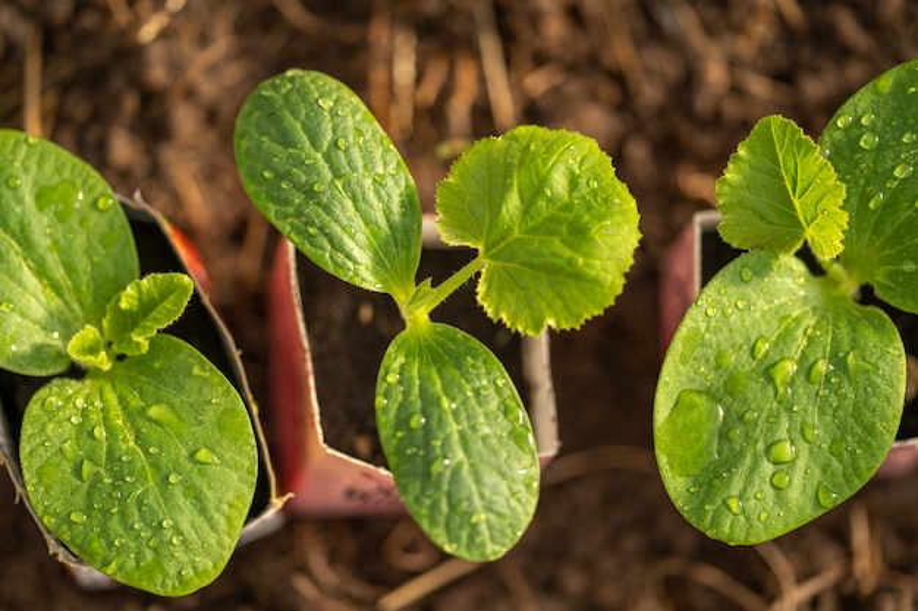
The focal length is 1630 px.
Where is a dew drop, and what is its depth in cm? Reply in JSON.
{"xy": [691, 431], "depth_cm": 31.4}
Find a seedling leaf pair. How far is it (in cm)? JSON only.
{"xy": [377, 246], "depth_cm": 32.3}
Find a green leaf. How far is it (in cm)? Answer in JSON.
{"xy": [775, 399], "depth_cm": 32.1}
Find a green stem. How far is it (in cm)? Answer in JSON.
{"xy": [437, 292], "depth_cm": 33.1}
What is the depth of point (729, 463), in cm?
31.7
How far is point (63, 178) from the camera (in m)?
0.33
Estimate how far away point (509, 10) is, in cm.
43.8
